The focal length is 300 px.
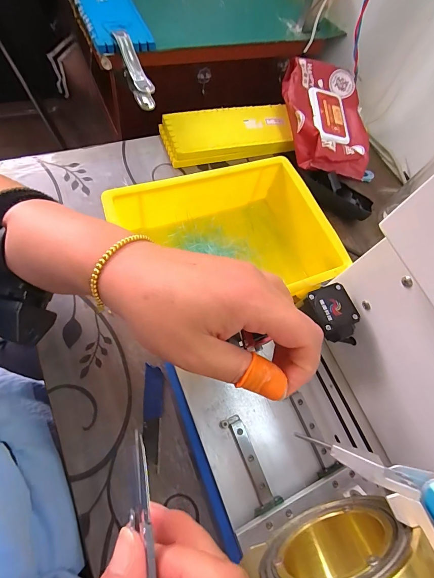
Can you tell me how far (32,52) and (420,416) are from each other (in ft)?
3.51

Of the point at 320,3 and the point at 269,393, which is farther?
the point at 320,3

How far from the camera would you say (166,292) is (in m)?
0.17

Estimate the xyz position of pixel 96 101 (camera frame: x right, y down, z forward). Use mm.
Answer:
(-340, -530, 853)

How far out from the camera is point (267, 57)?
1.759ft

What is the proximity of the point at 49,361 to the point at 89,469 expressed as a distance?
11.7 centimetres

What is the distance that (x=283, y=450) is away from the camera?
30.5 centimetres

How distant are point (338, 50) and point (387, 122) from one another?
0.17 metres

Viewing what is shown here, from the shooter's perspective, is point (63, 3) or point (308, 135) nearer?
point (308, 135)

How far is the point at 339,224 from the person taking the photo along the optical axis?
47.0 centimetres

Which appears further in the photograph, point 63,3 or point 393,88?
point 63,3

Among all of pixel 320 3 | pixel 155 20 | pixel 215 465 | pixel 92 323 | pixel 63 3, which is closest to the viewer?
pixel 215 465

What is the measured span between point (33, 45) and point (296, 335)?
3.244ft

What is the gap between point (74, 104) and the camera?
2.836ft

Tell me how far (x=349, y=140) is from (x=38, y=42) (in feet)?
2.61

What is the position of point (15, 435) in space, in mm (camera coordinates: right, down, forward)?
(-193, 141, 290)

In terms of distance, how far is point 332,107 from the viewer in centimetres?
47.8

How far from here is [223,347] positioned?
172 millimetres

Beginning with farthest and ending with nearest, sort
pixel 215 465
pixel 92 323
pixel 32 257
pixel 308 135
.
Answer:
pixel 308 135 → pixel 92 323 → pixel 215 465 → pixel 32 257

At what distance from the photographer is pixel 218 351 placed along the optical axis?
169 millimetres

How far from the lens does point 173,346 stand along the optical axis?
166 millimetres

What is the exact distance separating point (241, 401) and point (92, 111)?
0.93 meters

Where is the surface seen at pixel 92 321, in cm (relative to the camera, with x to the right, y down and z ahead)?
(-14.2, 3.7, 34.5)
